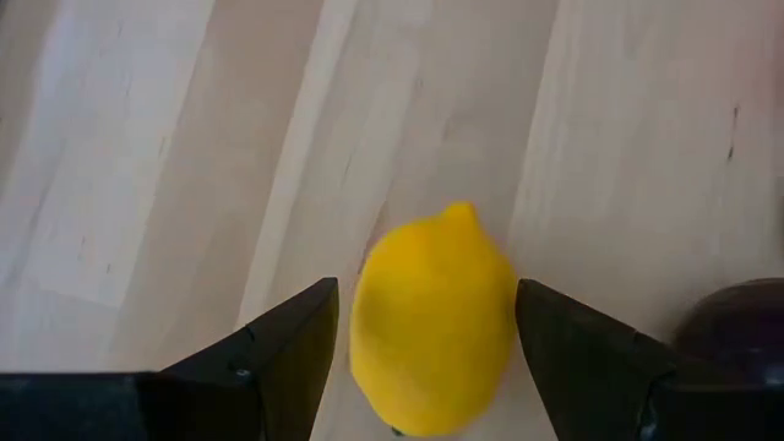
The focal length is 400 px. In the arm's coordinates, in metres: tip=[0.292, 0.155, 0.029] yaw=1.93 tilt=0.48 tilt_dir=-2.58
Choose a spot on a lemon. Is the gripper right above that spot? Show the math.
Lemon: at (431, 320)
Going straight down, the gripper lands at: (432, 294)
Offset right in the image ≈ 0.000 m
Offset up in the image ≈ -0.008 m
Image right, in the arm's axes = (cos(yaw), sin(yaw)) = (cos(1.93), sin(1.93)) = (-0.352, 0.936)
Image up, in the arm's axes = (-sin(yaw), cos(yaw)) = (-0.936, -0.352)
Move = offset right · image right + offset up · image up = 0.000 · (-0.352, 0.936) + (-0.008) · (-0.936, -0.352) = (0.007, 0.003) m
New position = tip + move = (0.292, 0.155) + (0.007, 0.003) = (0.299, 0.158) m
Distance to move = √(0.007² + 0.003²) = 0.008 m
Lined up (within 0.02 m)? 0.008 < 0.02, so yes
